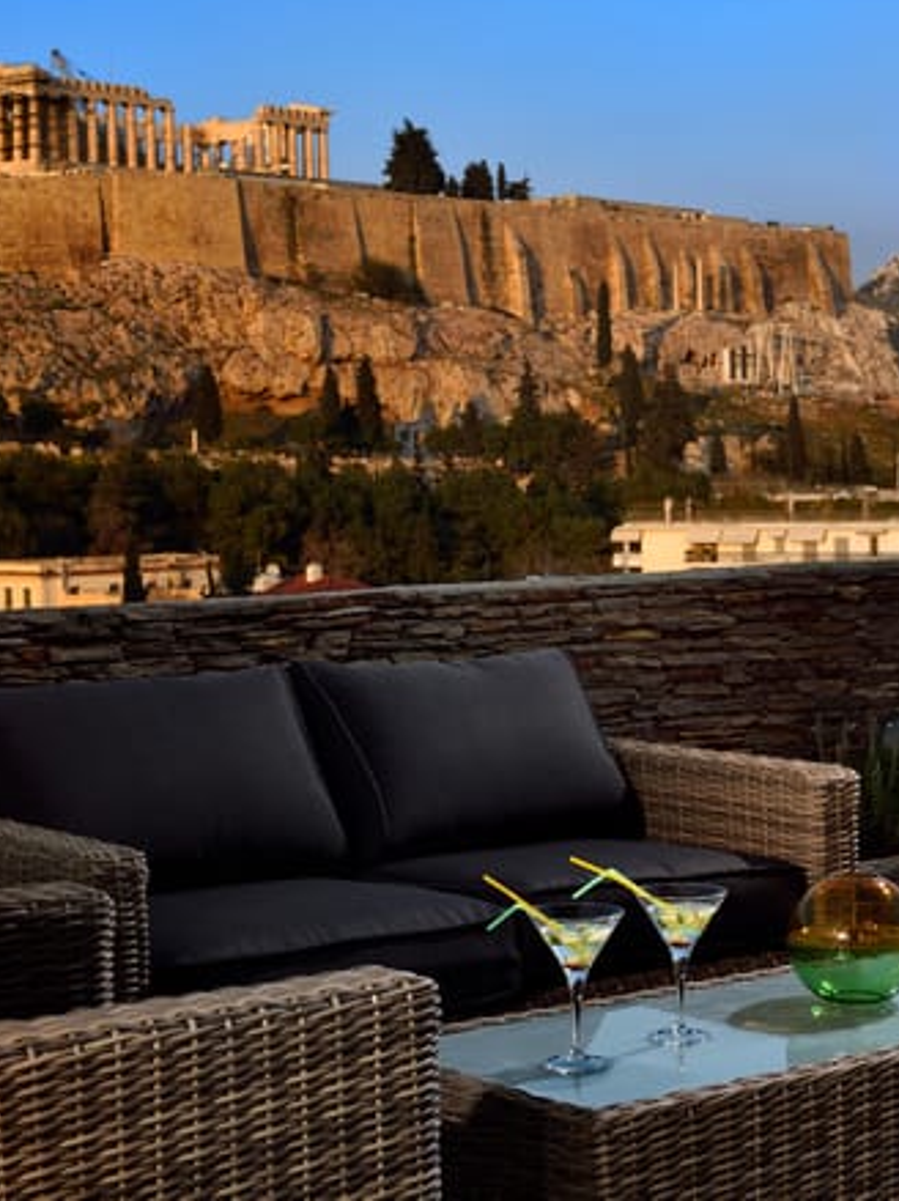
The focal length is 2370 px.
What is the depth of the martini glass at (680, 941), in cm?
281.2
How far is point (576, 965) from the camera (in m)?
2.66
